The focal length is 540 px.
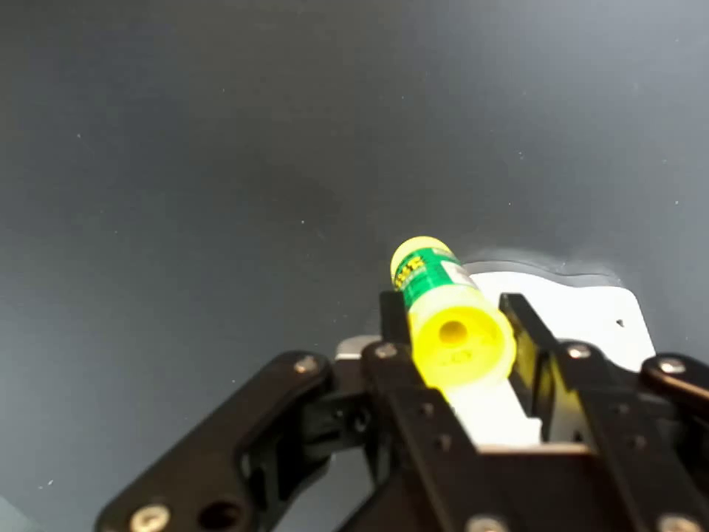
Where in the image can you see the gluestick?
(431, 278)

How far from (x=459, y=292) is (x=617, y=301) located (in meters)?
0.18

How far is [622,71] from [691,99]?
0.04m

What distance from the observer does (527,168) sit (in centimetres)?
30.2

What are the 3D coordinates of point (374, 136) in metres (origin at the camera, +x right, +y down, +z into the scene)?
(0.011, -0.072, 0.300)

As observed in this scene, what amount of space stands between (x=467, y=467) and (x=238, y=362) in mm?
290

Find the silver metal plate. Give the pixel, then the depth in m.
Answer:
(572, 310), 0.313 m

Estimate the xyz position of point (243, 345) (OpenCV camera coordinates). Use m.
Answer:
(-0.072, 0.051, 0.350)

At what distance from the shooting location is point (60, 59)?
11.55 inches

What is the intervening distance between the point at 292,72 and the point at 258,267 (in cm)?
11.4

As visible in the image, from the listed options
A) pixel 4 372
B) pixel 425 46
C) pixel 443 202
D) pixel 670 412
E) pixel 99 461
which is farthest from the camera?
pixel 99 461

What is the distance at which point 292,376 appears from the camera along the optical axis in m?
0.12

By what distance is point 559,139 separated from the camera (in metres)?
0.30

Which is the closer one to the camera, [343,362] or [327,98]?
[343,362]

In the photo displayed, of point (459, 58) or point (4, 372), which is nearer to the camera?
point (459, 58)

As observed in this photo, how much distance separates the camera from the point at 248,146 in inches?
12.01

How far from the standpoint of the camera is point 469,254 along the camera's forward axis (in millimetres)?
322

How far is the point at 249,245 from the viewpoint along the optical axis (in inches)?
12.82

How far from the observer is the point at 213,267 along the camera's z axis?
0.33 meters
